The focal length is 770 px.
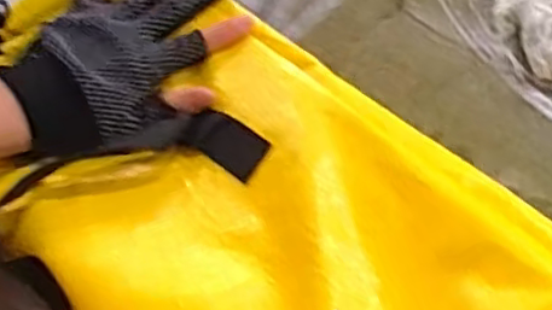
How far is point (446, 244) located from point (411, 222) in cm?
2.4

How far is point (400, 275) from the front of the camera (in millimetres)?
408

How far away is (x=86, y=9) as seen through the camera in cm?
54.3

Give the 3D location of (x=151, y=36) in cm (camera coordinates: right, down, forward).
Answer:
(-8.3, -8.1, 53.9)

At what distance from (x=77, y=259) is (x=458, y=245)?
21.2 cm

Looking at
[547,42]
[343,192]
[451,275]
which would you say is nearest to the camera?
[451,275]

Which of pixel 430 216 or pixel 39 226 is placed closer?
pixel 430 216

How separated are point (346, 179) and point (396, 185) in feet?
0.106

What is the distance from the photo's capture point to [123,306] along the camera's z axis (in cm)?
43.4

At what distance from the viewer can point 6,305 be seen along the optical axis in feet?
1.662

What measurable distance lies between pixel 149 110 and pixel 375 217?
0.178 metres

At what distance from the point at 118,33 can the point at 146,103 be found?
0.054 metres

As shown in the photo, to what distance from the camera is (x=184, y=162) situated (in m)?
0.508

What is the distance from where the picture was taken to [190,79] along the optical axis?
20.82 inches

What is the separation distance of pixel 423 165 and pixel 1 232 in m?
0.246

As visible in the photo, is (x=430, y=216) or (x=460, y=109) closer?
(x=430, y=216)

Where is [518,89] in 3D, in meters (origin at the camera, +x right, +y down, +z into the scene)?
(0.164, -0.044, 0.502)

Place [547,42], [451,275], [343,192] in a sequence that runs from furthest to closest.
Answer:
[547,42], [343,192], [451,275]

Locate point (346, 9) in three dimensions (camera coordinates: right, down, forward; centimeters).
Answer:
(5.1, -10.6, 55.2)

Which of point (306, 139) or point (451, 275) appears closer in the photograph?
point (451, 275)

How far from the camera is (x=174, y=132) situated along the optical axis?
1.685ft

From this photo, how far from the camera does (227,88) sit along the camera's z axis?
51.5cm

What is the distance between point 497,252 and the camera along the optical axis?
392mm
